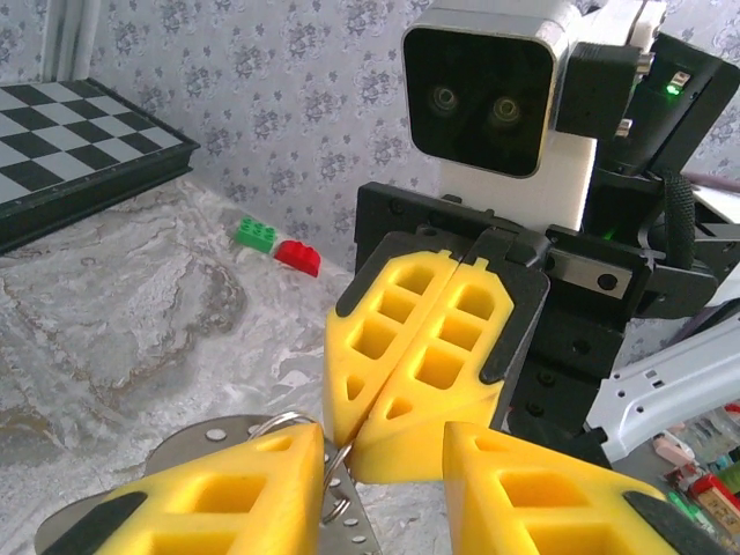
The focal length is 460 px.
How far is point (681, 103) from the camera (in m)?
0.182
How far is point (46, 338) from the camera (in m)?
0.367
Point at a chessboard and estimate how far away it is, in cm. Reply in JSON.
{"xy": [81, 150], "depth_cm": 49.8}
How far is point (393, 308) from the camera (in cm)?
13.2
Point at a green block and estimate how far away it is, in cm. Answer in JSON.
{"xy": [252, 234], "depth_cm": 58.8}
